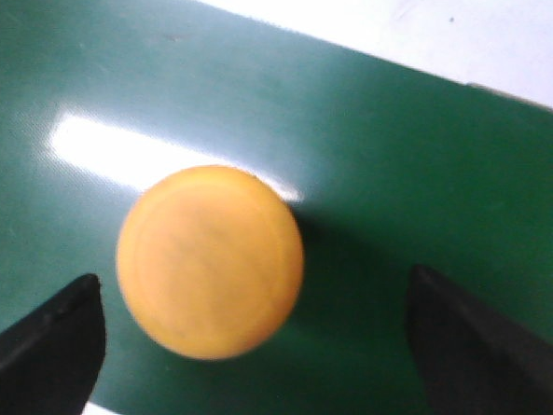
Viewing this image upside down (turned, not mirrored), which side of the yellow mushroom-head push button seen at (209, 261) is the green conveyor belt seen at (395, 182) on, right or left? left
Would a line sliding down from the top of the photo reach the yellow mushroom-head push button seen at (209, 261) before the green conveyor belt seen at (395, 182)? no
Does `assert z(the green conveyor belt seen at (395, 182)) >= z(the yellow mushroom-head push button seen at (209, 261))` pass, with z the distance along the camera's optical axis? yes
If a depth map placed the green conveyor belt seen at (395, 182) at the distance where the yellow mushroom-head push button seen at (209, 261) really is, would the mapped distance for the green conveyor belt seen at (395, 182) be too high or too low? too low
